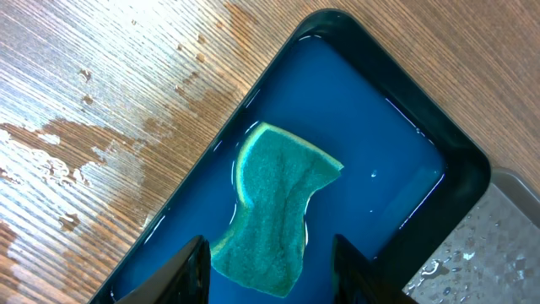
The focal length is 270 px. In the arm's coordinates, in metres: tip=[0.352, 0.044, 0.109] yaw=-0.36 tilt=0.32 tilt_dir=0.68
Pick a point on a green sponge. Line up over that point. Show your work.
Green sponge: at (283, 169)
Spot straight below the gripper: (246, 177)
Gap right in the picture ≈ 0.025 m
Gap up in the picture ≈ 0.006 m
Picture right, in the arm's axes = (cos(yaw), sin(yaw)) = (cos(-0.36), sin(-0.36)) = (0.936, -0.352)
Picture up, in the arm's axes = (-sin(yaw), cos(yaw)) = (0.352, 0.936)
Move = gap right · picture right + gap up · picture up = 0.025 · (0.936, -0.352) + 0.006 · (0.352, 0.936) = (0.026, -0.003) m
Goal = tip + move = (0.352, 0.044) + (0.026, -0.003) = (0.378, 0.041) m
Distance to move = √(0.026² + (-0.003)²) = 0.026 m
Lined up before moving (within 0.02 m)? 0.026 ≥ 0.02, so no
